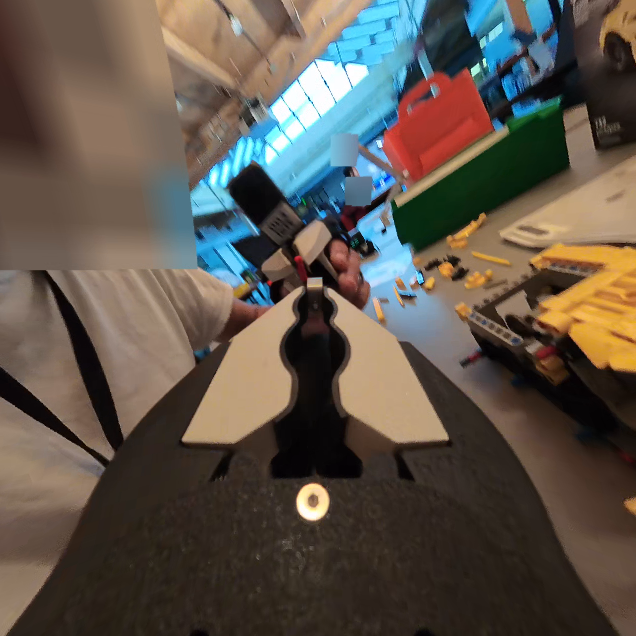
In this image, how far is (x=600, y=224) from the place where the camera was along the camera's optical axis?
26.2 centimetres

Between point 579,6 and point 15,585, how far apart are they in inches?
31.82

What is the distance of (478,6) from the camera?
15.449 feet

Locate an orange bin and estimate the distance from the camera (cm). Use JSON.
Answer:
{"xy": [437, 134], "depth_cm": 92.3}

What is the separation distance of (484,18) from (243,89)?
14.335 ft

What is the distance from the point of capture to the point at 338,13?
382.7 centimetres

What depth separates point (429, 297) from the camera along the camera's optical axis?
36.4 centimetres

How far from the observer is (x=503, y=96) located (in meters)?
3.50

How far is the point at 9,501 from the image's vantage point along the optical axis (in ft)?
0.61

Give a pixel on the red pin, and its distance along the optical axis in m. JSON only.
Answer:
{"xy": [298, 264], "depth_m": 0.162}

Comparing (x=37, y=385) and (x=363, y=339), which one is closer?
(x=363, y=339)

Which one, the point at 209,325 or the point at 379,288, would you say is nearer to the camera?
the point at 209,325

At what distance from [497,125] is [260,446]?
1.75 m

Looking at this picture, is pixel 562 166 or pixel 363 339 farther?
pixel 562 166

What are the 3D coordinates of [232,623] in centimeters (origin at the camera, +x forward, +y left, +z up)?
(3.7, 1.2, -4.3)

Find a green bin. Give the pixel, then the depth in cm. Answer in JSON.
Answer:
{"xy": [481, 192], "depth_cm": 47.5}

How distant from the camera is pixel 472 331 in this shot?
0.22 metres

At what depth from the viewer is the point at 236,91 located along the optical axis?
4.07 m

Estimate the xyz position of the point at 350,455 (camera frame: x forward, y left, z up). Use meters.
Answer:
(0.198, -0.024, -0.102)

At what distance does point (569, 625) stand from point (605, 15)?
596 millimetres

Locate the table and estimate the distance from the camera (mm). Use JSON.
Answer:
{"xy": [430, 330], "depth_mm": 301}
